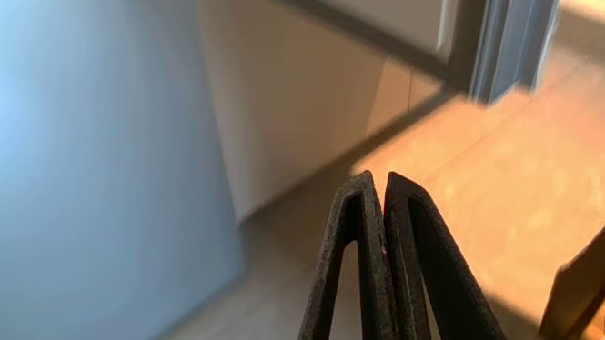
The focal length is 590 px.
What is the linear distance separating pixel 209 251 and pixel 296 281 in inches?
9.56

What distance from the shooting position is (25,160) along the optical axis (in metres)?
0.84

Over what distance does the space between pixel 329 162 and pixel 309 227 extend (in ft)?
0.56

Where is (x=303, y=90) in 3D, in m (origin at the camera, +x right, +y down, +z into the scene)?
(0.002, -0.169, 1.269)

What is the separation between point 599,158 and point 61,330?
1.41 m

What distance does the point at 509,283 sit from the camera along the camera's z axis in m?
1.35

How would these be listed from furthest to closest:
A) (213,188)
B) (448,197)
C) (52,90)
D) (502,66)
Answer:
(448,197) → (213,188) → (52,90) → (502,66)

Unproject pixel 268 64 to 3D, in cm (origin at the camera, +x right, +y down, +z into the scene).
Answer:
(-6.5, -20.5, 116.4)

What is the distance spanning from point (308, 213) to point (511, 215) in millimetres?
524

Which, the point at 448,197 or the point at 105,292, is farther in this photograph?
the point at 448,197

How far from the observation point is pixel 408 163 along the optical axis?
1637 millimetres

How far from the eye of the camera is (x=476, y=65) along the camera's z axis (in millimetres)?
441

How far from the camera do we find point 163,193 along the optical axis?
1039mm

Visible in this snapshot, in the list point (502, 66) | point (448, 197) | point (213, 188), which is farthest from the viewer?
point (448, 197)

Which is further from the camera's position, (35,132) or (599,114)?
(599,114)

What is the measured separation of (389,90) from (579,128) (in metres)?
0.63

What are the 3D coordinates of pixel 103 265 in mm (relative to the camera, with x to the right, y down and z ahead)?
(-345, 166, 1028)

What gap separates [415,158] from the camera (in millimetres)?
1656

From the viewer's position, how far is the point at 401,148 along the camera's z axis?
1.68m

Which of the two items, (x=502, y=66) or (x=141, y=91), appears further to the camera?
(x=141, y=91)

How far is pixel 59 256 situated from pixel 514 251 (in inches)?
40.12

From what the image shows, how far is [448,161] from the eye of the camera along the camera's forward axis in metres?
1.64

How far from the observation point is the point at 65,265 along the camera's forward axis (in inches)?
38.19
